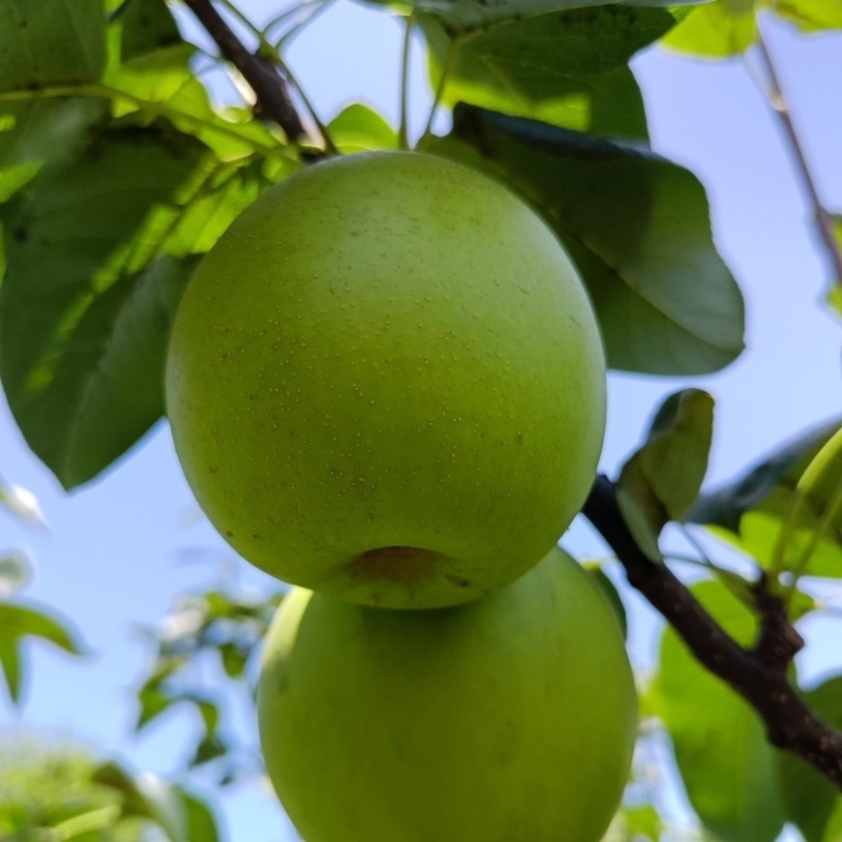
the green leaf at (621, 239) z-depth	11 inches
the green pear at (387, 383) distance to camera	8 inches
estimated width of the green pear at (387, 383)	3 inches
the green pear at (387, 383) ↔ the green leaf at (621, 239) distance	4 inches
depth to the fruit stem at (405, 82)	11 inches
